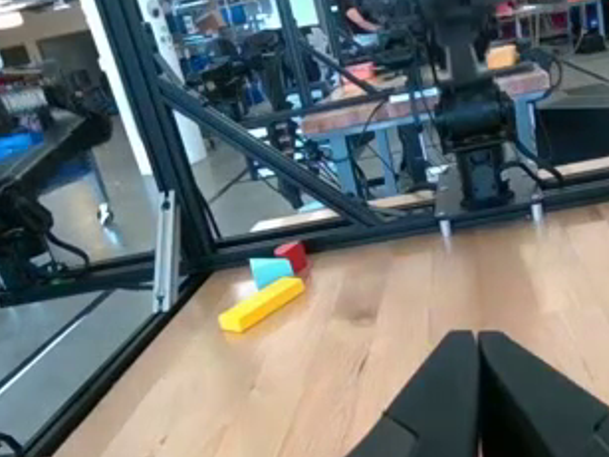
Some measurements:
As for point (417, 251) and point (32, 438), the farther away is point (417, 251).
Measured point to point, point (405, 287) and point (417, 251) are 9 cm apart.
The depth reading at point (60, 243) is 93 cm.
